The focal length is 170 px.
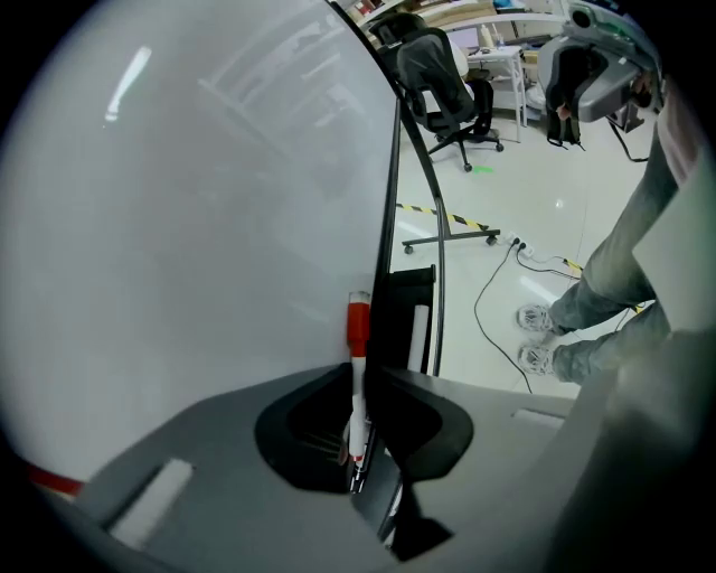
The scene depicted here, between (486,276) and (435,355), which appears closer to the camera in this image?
(435,355)

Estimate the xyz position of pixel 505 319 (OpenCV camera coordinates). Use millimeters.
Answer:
(766, 187, 704)

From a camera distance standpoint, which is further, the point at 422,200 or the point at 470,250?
the point at 422,200

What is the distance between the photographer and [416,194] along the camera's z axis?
125.3cm

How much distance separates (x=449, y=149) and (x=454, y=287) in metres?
1.341

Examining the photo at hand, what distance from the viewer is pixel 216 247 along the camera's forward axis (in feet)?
0.160

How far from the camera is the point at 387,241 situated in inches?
6.34

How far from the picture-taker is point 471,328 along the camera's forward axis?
768 millimetres

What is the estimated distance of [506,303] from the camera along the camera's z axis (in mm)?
724

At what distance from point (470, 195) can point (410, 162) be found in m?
0.735

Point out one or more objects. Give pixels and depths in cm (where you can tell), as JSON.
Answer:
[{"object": "red cap", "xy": [358, 336], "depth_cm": 11.4}, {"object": "tray", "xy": [394, 319]}]

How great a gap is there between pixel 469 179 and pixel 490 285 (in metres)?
0.867

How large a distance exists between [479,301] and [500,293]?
13.1cm

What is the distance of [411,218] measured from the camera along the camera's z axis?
1.172m

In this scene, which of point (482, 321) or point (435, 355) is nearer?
point (435, 355)

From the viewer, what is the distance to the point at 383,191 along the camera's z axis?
17.2 centimetres

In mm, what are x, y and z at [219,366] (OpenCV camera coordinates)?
(-50, 30, 47)

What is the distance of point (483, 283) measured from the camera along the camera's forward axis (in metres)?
0.807
